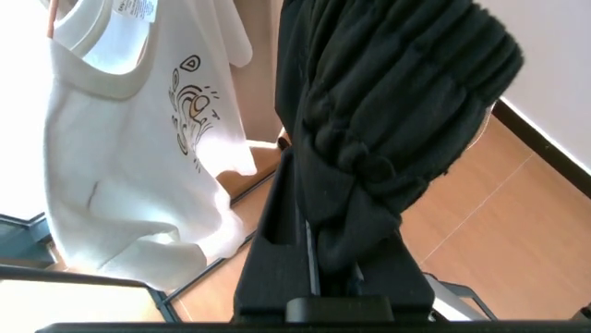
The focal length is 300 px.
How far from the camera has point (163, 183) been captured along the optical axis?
1.247 ft

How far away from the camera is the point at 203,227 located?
547 millimetres

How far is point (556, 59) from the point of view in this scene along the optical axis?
1136 mm

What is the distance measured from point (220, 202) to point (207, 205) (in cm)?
12.5

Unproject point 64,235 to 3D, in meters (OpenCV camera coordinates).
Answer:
(-0.175, 0.054, 0.229)

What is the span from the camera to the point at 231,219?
73.3cm

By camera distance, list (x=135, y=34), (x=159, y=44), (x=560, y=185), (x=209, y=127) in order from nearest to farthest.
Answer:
(x=135, y=34) → (x=159, y=44) → (x=209, y=127) → (x=560, y=185)

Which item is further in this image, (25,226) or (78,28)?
(25,226)

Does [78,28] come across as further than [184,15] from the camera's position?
No

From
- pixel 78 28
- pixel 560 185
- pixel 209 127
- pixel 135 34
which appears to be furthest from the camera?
pixel 560 185

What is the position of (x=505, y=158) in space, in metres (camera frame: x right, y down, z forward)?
(1.017, -0.030, 1.414)

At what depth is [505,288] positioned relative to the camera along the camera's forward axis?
120.1 cm

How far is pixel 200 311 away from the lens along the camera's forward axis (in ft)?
3.69

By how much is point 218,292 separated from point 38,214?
746mm

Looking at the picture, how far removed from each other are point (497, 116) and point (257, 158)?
3.914ft

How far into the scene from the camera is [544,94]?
1.24m

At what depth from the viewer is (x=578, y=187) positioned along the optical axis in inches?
52.56

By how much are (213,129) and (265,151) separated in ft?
2.20

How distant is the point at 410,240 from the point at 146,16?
1.25 metres

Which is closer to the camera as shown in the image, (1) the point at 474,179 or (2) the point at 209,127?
(2) the point at 209,127

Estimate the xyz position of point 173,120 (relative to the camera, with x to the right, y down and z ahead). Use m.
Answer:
(-0.171, -0.064, 0.433)

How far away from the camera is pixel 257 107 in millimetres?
1033

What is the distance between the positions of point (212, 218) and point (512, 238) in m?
1.32
